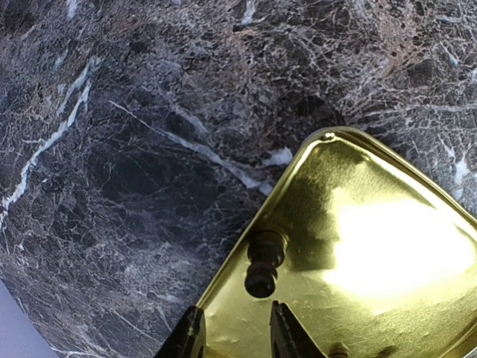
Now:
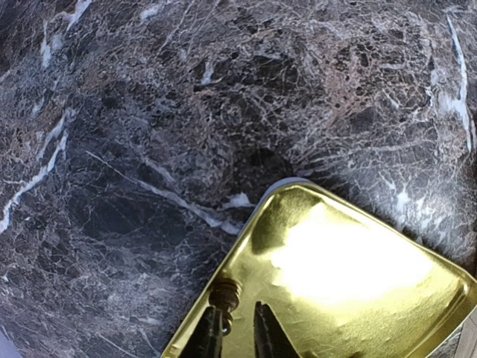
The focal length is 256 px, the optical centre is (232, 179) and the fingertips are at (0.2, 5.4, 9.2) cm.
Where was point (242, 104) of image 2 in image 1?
[288, 45]
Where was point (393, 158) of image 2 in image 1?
[452, 120]
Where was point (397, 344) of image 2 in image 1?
[435, 340]
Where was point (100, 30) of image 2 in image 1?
out of view
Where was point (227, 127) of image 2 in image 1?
[271, 70]
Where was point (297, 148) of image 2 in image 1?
[350, 98]
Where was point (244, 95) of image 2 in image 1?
[291, 35]
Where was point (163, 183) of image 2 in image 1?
[194, 135]
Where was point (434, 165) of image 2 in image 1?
out of view
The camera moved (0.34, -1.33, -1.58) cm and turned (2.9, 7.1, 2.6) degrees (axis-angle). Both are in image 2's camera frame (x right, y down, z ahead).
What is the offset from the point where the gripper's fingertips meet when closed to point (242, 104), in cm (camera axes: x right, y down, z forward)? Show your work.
Match in image 1: (288, 45)
Lens distortion: too large to triangulate
Depth: about 10.0 cm
Right of the camera = (x - centre x) * depth / focal length = (242 - 232) * 10.0 / 256 = 0.4 cm
Down from the camera = (y - centre y) * depth / focal length = (104 - 179) * 10.0 / 256 = -2.9 cm
Offset = (right, down, depth) - fingertips = (0.4, -2.9, 10.0) - (0.2, 5.4, 9.2) = (0.2, -8.3, 0.8) cm
Between the fingers? no
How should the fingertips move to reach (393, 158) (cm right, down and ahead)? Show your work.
Match in image 1: (452, 120)
Lens distortion: too large to triangulate
Depth: about 10.0 cm
Right of the camera: about 7.3 cm
Down from the camera: about -1.0 cm
Offset = (right, down, depth) - fingertips = (7.3, -1.0, 10.0) - (0.2, 5.4, 9.2) = (7.1, -6.4, 0.8) cm
Between the fingers? no
